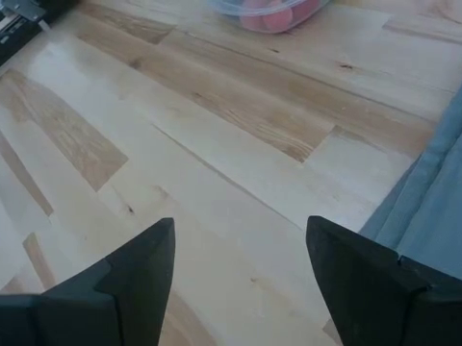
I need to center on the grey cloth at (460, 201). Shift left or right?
right

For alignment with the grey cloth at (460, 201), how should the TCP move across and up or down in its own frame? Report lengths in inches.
right by 5.4, down by 0.9

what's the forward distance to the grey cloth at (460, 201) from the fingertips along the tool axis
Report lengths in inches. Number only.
2.9

